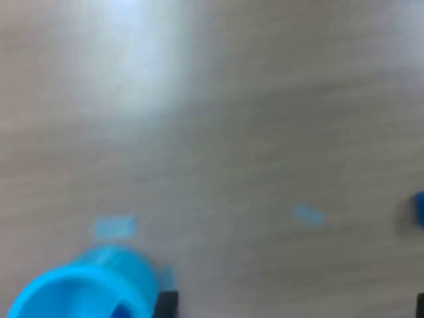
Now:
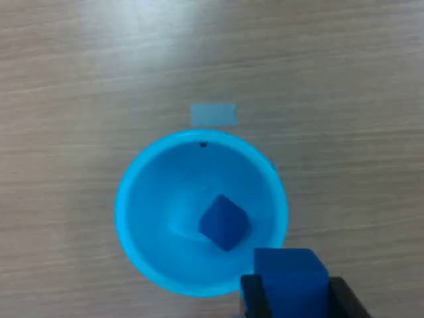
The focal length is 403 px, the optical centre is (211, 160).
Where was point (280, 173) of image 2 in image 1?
[176, 276]
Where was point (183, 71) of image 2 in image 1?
[83, 193]
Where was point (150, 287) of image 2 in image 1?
out of view
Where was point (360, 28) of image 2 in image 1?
[230, 150]
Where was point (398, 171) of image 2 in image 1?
[278, 269]
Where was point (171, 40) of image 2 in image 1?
[71, 168]
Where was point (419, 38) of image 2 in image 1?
[281, 155]
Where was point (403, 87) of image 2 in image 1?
[272, 197]
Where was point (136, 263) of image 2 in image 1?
out of view
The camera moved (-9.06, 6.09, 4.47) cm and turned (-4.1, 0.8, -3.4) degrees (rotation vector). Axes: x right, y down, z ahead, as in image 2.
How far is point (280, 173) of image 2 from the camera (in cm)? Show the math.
Same point in image 1: (176, 276)
Lens distortion: small
Without the rotation = (176, 276) rotated by (4.1, -0.8, 3.4) degrees = (165, 243)
Parallax in x = 165 - 280 = -115 px
Pixels from centre = 165 - 211 = -46 px
Depth = (focal length * move right - pixels from centre * move ahead) / parallax = (403 * (-9.06) - (-46) * 4.47) / (-115) = (-3651.18 - (-205.62)) / (-115) = -3445.56 / (-115) = 30.0 cm
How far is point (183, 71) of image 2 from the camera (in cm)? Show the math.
Same point in image 1: (83, 193)
Lens distortion: small
Without the rotation = (83, 193) rotated by (4.1, -0.8, 3.4) degrees = (76, 156)
Parallax in x = 76 - 183 = -107 px
Pixels from centre = 76 - 211 = -135 px
Depth = (focal length * move right - pixels from centre * move ahead) / parallax = (403 * (-9.06) - (-135) * 4.47) / (-107) = (-3651.18 - (-603.45)) / (-107) = -3047.73 / (-107) = 28.5 cm
